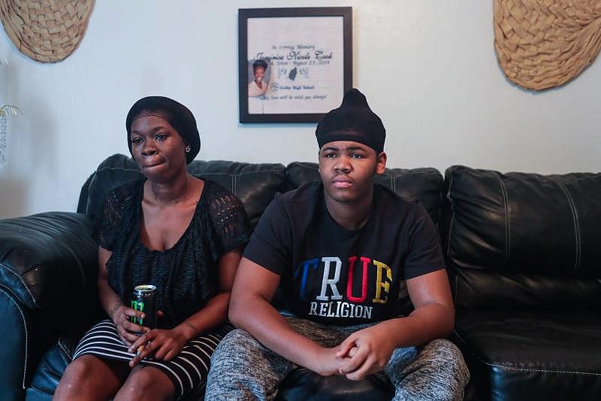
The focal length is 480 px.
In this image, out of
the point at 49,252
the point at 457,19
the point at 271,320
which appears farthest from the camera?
the point at 457,19

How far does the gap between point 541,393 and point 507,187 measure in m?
0.78

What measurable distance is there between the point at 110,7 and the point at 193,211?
1.19 metres

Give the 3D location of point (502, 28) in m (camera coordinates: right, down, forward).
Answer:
(0.84, -0.71, 2.01)

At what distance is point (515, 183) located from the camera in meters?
1.76

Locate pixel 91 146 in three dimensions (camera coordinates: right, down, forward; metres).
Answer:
(-0.93, -0.24, 2.14)

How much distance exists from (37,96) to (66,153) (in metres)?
0.28

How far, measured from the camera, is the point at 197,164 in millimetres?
1894

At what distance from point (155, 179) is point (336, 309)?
2.06 ft

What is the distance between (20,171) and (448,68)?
1.93m

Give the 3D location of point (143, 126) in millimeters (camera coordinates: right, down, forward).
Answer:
(-437, -208, 1351)

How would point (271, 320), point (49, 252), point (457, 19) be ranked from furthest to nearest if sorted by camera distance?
1. point (457, 19)
2. point (49, 252)
3. point (271, 320)

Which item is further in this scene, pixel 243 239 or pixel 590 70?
pixel 590 70

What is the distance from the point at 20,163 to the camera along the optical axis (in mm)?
2168

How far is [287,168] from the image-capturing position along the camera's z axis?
1871 mm

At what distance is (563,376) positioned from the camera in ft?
3.87

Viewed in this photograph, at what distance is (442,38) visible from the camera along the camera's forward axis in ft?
6.69

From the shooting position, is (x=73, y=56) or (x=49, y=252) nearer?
(x=49, y=252)

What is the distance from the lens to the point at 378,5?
204 cm

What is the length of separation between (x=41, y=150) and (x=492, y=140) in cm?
198

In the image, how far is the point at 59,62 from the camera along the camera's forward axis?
2127 millimetres

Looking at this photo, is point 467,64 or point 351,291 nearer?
point 351,291

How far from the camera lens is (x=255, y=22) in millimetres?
2051
